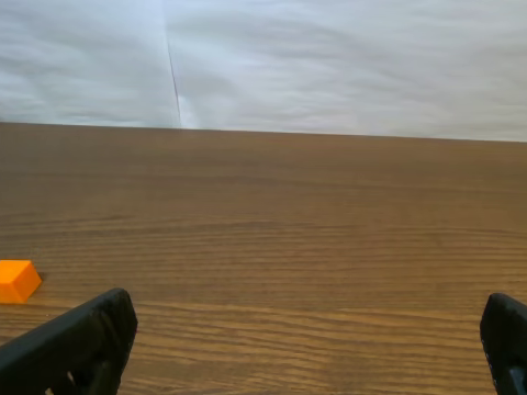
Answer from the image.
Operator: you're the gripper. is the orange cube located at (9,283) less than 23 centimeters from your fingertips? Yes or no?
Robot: no
